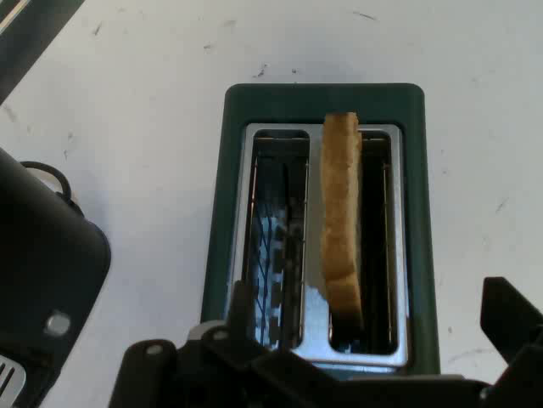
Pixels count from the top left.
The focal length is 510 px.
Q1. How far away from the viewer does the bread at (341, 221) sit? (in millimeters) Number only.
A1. 232

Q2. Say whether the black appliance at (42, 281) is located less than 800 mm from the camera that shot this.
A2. Yes.

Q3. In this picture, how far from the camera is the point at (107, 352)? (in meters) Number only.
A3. 0.426

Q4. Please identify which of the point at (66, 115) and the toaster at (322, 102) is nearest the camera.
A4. toaster at (322, 102)

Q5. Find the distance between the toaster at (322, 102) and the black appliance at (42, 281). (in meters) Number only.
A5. 0.234

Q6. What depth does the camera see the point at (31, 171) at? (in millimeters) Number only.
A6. 495

